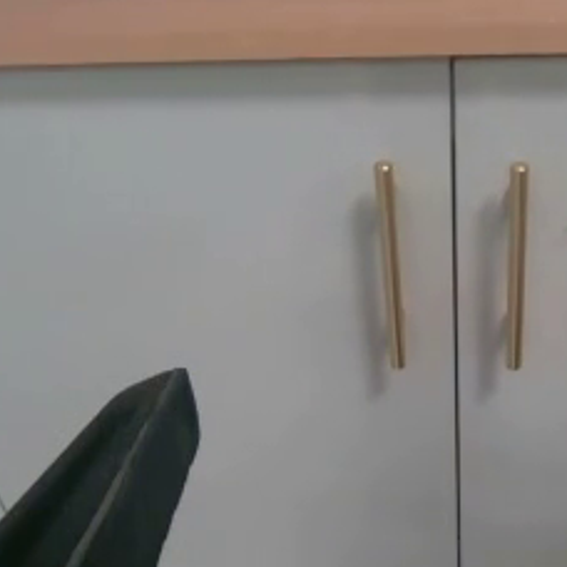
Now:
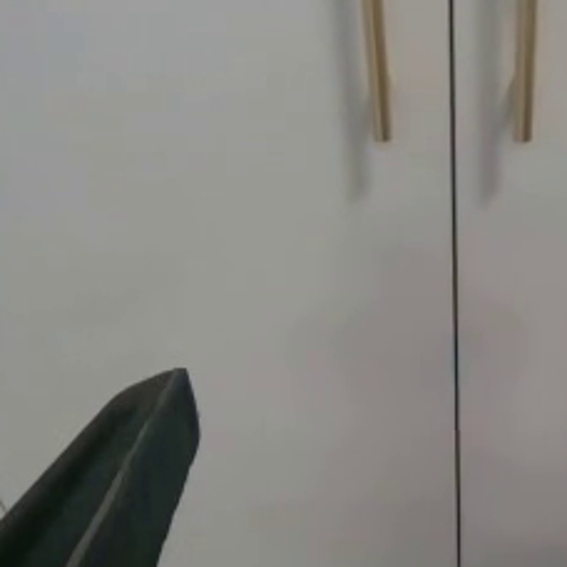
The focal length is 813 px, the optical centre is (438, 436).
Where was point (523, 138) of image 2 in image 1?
[514, 365]
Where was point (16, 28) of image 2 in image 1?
[95, 276]
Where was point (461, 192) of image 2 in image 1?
[462, 392]
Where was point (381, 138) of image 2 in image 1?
[397, 363]
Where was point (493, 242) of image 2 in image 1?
[489, 427]
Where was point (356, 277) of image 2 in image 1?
[373, 451]
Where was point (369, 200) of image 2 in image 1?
[385, 397]
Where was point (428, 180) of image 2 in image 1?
[435, 383]
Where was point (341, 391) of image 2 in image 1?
[360, 534]
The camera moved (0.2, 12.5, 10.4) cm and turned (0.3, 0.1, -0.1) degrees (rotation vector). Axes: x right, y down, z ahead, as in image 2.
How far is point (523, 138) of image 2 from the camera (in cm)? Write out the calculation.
Same point in image 1: (514, 365)
Lens distortion: small
Corrected for the turn = (514, 365) rotated by (-0.3, -0.1, 0.1) degrees = (513, 369)
Shift in y = 369 - 138 = 231 px
Pixels from centre = 369 - 436 = -67 px
Depth = (focal length * move down - pixels from centre * move ahead) / shift = (813 * 12.5 - (-67) * 10.4) / 231 = (10162.5 - (-696.8)) / 231 = 10859.3 / 231 = 47.0 cm
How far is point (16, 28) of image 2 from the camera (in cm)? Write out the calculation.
Same point in image 1: (95, 276)
Lens distortion: too large to triangulate
Depth by eye ≈ 45.6 cm
